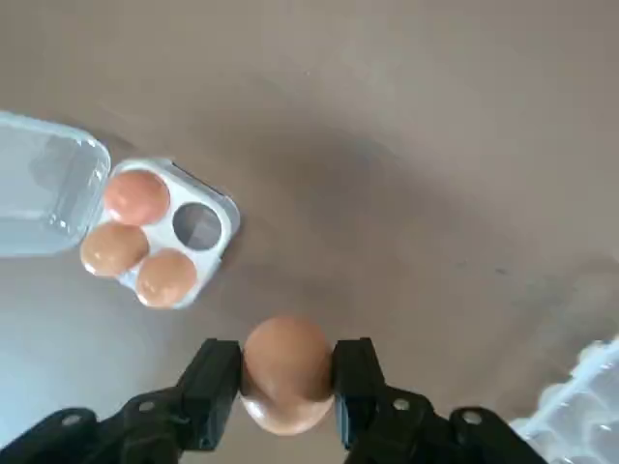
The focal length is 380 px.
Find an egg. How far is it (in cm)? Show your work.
Pixel: (114, 246)
Edges: (98, 226), (127, 269)
Apparent size = √((127 − 98)² + (269 − 226)²) = 52 px
Physical size ≈ 3.9 cm
Depth = focal length × physical size ÷ apparent size = 380 × 3.9 ÷ 52 = 28.5 cm
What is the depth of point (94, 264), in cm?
27.8
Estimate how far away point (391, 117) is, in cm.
28.1
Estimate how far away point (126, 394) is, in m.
0.397
